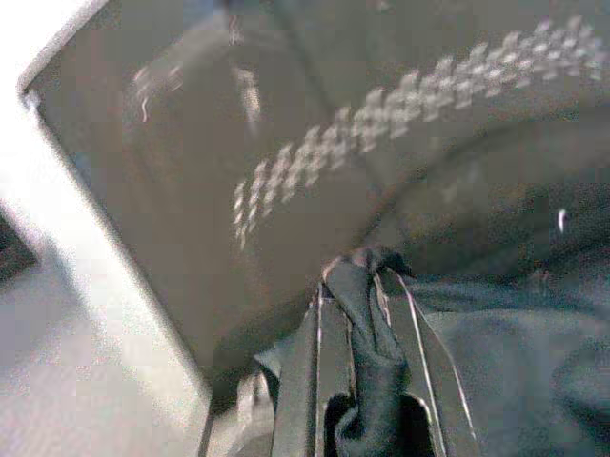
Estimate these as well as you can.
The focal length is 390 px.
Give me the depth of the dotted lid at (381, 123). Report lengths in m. 0.25 m
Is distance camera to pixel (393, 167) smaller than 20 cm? No
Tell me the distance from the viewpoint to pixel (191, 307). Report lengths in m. 0.28 m
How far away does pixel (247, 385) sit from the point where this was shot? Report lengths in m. 0.29 m
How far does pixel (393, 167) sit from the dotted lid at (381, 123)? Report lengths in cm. 3 cm
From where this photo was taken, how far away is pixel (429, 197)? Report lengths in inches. 11 in
